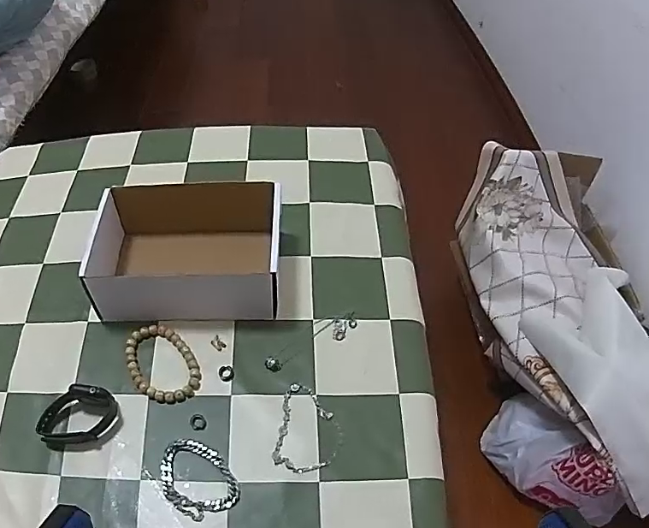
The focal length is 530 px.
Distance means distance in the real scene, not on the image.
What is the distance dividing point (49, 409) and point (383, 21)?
1999mm

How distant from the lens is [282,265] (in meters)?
0.552

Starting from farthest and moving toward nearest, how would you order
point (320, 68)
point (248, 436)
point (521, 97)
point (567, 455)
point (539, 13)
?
point (320, 68)
point (521, 97)
point (539, 13)
point (567, 455)
point (248, 436)

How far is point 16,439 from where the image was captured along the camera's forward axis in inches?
16.00

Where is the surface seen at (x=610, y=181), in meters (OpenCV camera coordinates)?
(0.617, -0.202, 1.026)

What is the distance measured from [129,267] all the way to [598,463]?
0.690m

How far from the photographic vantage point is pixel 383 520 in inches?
15.35

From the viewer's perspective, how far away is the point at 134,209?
540 mm

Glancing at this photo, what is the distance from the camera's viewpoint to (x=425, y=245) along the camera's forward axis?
1208 mm

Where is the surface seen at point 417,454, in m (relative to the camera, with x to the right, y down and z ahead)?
(0.082, 0.163, 0.429)

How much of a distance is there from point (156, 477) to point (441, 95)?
154.3 cm

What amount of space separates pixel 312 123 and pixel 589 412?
1106 millimetres

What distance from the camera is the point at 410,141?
1463mm

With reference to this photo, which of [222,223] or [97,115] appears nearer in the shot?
[222,223]

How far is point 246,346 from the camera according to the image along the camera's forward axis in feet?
1.599

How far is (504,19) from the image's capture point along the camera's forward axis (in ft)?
5.083

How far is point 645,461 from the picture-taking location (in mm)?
634

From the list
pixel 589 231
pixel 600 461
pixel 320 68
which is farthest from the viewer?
pixel 320 68

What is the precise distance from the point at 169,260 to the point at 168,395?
0.530ft

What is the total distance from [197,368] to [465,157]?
46.39 inches

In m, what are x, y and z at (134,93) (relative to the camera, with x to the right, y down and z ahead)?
(-0.595, -0.564, 1.557)

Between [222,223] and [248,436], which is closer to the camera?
[248,436]

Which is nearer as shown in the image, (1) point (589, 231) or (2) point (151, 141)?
(2) point (151, 141)
